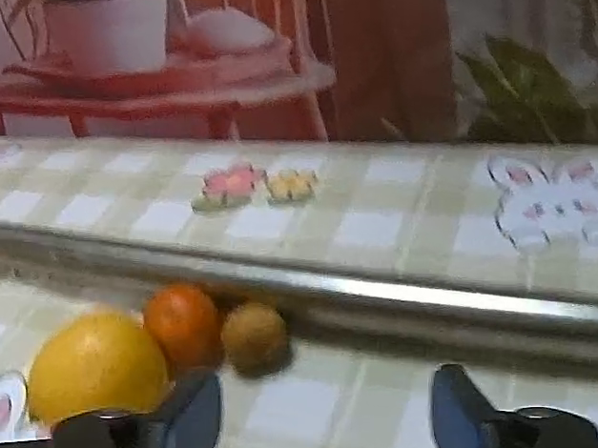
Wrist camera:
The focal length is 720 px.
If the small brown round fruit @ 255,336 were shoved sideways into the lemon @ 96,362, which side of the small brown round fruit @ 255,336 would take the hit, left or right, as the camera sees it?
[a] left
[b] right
[a]
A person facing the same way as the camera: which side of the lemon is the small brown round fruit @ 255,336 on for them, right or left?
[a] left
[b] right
[b]
